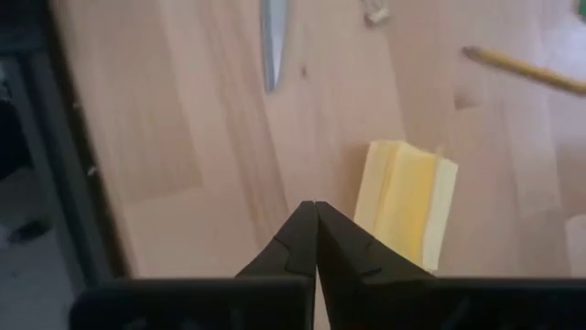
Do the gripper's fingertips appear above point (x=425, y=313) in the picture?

yes

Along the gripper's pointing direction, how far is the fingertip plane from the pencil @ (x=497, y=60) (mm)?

~139mm

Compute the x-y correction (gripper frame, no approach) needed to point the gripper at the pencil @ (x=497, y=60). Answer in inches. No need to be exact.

right: 6in / up: 2in

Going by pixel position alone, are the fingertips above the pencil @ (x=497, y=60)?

no

